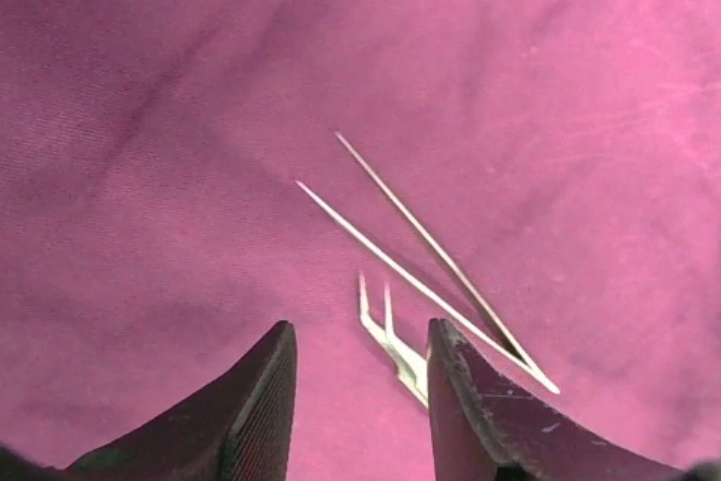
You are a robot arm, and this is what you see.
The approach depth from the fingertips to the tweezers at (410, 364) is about 26 mm.
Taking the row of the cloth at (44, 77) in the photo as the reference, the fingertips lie below it.
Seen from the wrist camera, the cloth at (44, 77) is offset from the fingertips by 68 mm to the left.
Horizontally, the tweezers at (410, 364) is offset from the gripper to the right.
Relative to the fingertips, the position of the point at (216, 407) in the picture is lower.
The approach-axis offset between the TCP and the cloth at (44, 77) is 36 mm.
